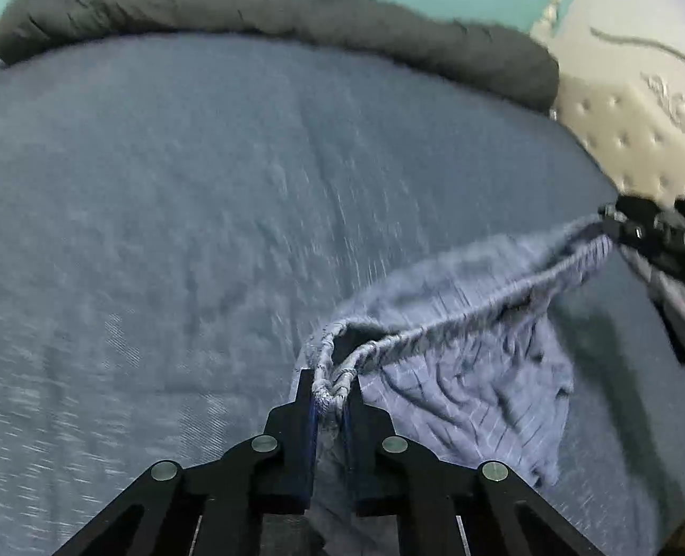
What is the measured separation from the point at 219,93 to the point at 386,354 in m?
0.397

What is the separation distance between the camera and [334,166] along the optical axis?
1.070 feet

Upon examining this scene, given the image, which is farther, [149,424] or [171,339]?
[171,339]

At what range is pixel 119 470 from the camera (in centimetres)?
12.0

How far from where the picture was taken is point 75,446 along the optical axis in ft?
0.379

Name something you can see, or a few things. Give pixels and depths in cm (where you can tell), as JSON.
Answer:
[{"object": "bed", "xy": [140, 223], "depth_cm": 21.3}, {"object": "dark grey rolled blanket", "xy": [273, 6]}, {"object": "pale blue-grey shorts", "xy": [459, 356]}]

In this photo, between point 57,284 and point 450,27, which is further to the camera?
point 450,27

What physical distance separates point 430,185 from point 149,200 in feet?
0.963

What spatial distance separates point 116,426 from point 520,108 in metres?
1.107

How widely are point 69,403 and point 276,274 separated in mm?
162

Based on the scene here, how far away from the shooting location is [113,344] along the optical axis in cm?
15.8

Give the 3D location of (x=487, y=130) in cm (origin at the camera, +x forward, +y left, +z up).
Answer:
(58.2, -30.0, 30.6)

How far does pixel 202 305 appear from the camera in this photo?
0.637 feet

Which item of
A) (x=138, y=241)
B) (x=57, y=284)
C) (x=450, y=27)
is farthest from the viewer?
(x=450, y=27)

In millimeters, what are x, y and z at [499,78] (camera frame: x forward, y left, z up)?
(722, -445, 563)

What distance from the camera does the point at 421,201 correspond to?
0.335m

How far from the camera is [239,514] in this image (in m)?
0.049

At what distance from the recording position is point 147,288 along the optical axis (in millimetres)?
187
